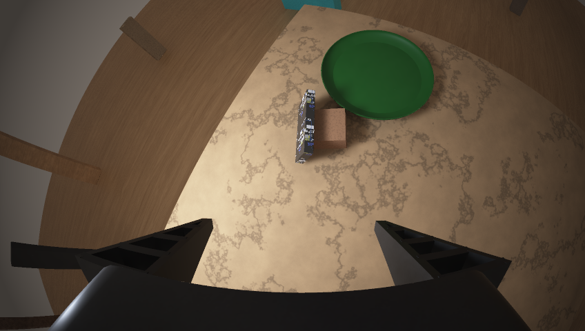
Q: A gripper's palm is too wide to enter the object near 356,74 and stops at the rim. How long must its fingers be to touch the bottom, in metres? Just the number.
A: 0.021
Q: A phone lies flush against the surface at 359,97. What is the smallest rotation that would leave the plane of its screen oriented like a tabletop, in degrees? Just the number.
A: 0
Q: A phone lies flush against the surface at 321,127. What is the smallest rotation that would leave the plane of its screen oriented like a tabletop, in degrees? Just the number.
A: 0
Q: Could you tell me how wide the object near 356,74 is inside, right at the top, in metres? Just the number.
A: 0.263
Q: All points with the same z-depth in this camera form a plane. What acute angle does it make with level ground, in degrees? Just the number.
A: 22
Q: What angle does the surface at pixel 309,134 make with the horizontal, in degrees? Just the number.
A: 27
